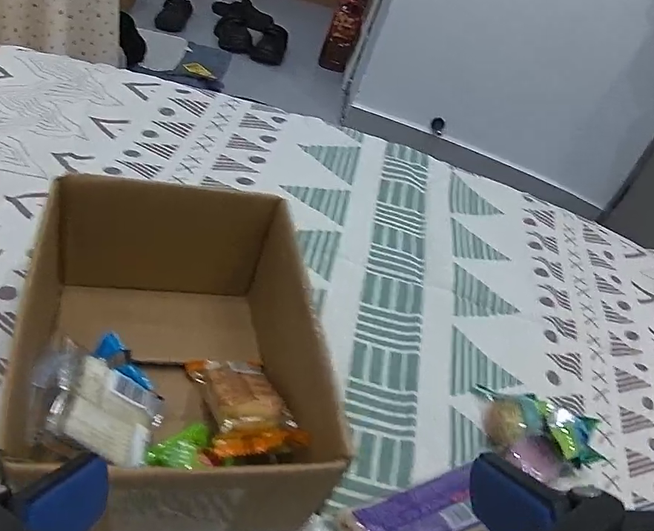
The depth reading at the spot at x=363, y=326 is 0.45 metres.
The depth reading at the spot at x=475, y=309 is 0.50 metres.
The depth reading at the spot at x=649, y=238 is 1.46 metres.
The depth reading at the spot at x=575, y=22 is 1.35 metres.
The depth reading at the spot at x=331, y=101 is 1.76 metres.
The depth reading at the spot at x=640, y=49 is 1.35 metres.
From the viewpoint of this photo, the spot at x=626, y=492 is 0.40 metres away.
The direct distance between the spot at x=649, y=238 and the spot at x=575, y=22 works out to 0.66 metres.
